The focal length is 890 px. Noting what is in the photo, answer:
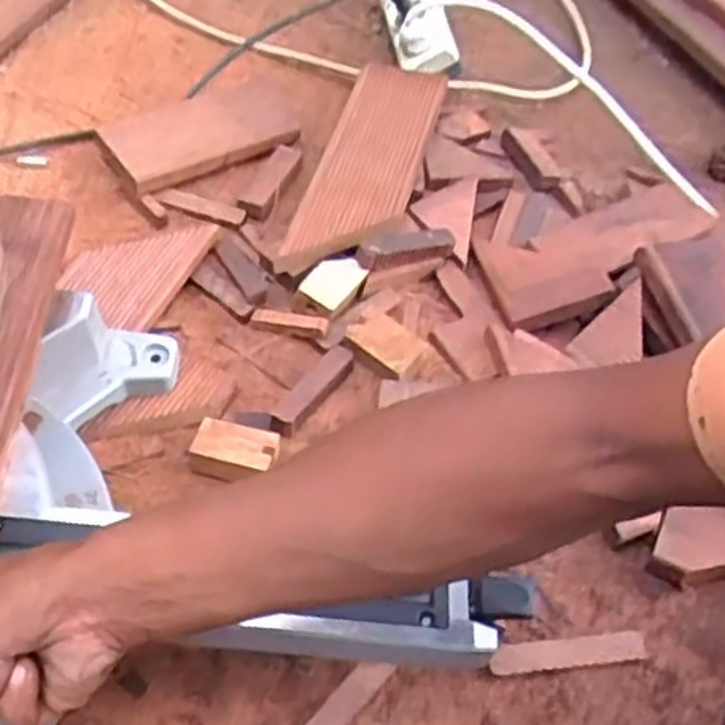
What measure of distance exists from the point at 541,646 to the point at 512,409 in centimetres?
26.7

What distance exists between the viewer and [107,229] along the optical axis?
80.5 cm

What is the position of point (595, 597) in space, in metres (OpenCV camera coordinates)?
(0.164, 0.167, 0.647)

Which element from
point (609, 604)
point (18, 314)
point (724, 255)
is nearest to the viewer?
point (18, 314)

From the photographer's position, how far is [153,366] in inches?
26.44

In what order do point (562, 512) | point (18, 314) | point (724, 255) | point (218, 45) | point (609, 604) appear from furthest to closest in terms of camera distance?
point (218, 45)
point (724, 255)
point (609, 604)
point (18, 314)
point (562, 512)

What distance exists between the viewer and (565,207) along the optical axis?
0.858 metres

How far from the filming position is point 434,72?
0.924m

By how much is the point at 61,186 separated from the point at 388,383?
0.382 metres

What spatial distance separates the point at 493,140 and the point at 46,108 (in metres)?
0.451

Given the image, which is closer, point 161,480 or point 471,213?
point 161,480

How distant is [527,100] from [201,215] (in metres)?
0.373

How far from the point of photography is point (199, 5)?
1.038 m

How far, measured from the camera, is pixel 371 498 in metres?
0.396

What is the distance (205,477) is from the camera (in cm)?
65.1

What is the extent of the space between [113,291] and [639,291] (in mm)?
437

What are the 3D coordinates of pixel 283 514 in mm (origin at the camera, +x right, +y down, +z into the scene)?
(-36, 69, 400)

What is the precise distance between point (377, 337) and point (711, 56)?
53.3 centimetres

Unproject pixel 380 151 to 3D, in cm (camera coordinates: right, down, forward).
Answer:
(1.5, -19.5, 84.4)

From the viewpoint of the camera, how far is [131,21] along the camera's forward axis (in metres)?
0.981

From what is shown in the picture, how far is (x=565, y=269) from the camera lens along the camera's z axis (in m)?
0.770

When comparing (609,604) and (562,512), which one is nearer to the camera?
(562,512)

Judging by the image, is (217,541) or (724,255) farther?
(724,255)
